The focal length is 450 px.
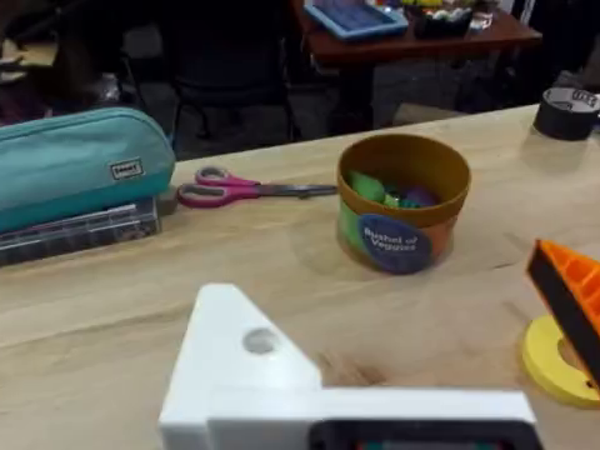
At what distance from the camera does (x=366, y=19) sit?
142.8cm

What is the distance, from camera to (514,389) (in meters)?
0.386

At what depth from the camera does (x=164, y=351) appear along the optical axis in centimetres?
43.8

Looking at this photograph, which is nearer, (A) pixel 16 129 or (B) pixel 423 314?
(B) pixel 423 314

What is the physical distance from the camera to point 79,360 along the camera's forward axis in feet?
1.432

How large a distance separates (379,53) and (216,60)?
886 millimetres

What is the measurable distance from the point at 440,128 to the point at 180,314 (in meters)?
0.507

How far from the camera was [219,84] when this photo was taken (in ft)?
6.667

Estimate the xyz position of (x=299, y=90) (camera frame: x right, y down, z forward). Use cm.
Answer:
(-0.2, -90.3, 307.5)

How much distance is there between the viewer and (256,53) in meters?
1.940

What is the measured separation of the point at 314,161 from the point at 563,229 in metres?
0.343

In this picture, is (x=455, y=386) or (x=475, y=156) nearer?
(x=455, y=386)

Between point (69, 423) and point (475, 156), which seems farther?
point (475, 156)

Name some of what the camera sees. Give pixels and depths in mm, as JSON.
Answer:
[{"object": "dark blue round label", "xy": [394, 240], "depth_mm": 451}, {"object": "small white tag", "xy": [126, 169], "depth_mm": 555}, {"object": "teal fabric zip pouch", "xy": [45, 165], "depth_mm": 529}]

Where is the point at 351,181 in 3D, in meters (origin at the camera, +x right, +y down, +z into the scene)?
(0.058, -0.048, 0.507)

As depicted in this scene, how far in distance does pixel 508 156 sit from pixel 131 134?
0.522 meters

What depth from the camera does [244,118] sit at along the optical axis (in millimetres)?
2762

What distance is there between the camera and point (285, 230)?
0.562m
